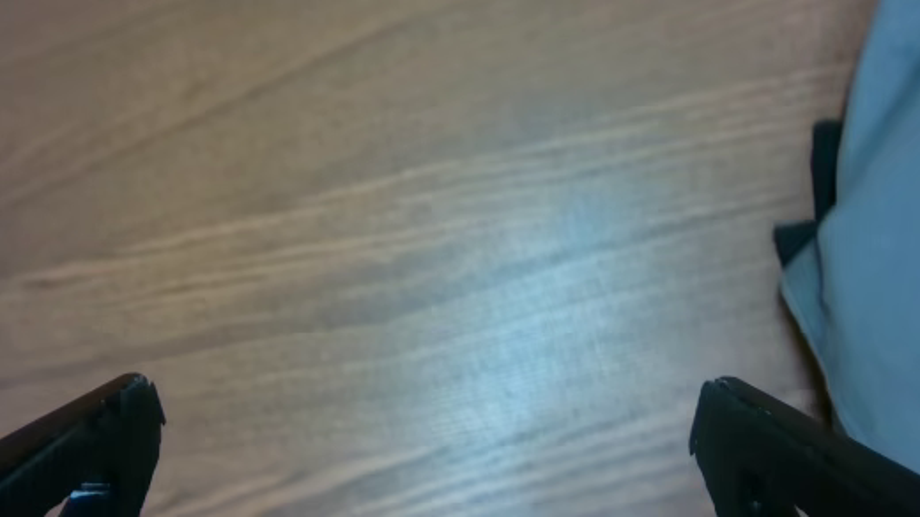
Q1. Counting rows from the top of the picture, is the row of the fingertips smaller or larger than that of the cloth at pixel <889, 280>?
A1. larger

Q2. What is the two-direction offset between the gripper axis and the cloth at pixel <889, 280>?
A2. 18.9 cm right; 5.7 cm down

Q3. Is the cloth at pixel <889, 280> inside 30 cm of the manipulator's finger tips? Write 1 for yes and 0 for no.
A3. 1

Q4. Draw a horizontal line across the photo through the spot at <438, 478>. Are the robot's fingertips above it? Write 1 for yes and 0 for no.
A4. 1

